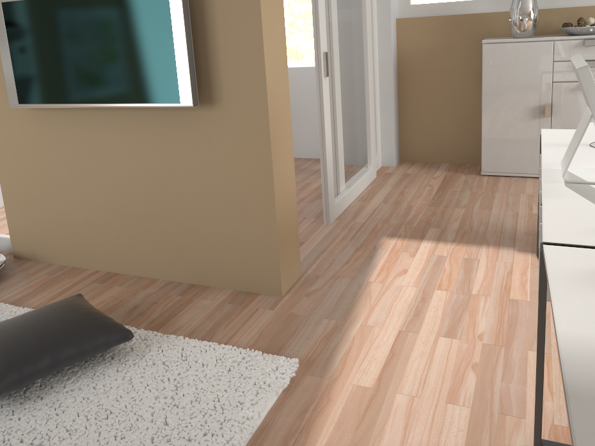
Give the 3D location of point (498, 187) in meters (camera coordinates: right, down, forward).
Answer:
(1.53, -0.27, 4.29)

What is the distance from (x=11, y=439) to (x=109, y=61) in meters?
1.63

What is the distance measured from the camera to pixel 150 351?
2398 mm

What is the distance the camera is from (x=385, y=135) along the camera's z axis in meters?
5.00

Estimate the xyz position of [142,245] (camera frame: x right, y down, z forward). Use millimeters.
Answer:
(-847, 119, 3112)

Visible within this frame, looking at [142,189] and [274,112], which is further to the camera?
[142,189]

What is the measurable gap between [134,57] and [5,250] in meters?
1.82

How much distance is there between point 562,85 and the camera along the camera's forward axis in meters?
4.15

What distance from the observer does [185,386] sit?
2.18 metres

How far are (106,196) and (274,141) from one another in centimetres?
108

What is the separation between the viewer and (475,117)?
483cm

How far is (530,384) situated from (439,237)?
142 centimetres

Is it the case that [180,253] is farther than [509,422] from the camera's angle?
Yes

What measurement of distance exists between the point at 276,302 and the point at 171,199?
2.50 ft

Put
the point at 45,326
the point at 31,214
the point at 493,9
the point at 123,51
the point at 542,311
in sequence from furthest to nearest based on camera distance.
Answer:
the point at 493,9, the point at 31,214, the point at 123,51, the point at 45,326, the point at 542,311

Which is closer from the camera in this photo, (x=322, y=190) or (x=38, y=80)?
(x=38, y=80)

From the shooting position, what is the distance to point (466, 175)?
4659 millimetres

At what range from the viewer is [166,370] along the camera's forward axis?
7.52ft

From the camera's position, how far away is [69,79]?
9.11 ft

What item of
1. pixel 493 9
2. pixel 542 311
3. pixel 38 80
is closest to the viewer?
pixel 542 311

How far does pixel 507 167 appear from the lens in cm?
452

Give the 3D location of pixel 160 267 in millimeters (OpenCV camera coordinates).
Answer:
(-742, 239, 3111)

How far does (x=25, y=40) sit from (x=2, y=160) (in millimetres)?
846
